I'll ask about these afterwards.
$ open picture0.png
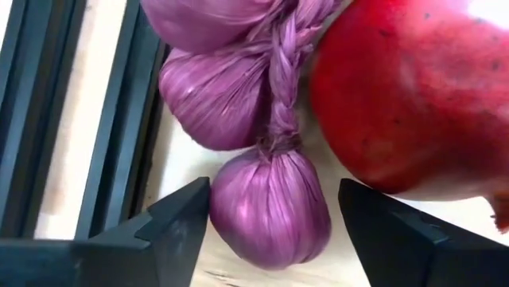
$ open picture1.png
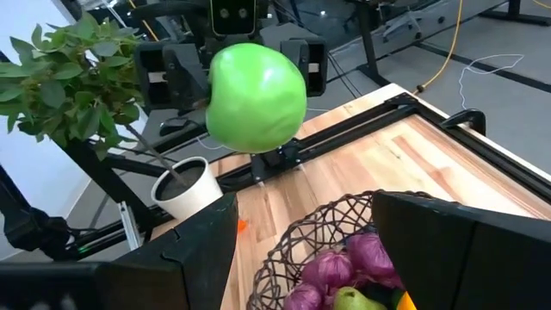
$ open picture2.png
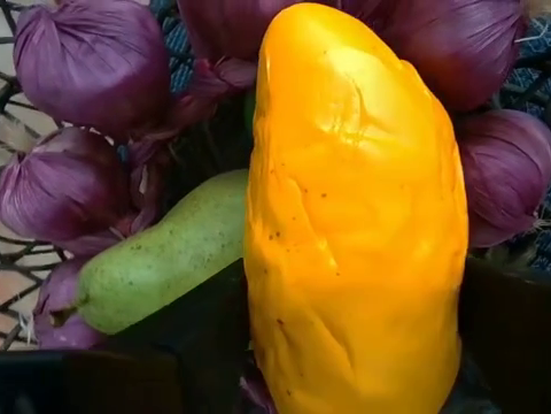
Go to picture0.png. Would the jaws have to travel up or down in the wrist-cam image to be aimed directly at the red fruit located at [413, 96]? In the picture, up.
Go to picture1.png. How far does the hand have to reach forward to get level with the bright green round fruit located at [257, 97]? About 0.080 metres along the axis.
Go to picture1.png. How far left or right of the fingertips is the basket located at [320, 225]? It's 0.049 metres right.
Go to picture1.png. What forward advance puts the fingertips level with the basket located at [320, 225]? Roughly 0.255 metres ahead of the tips.
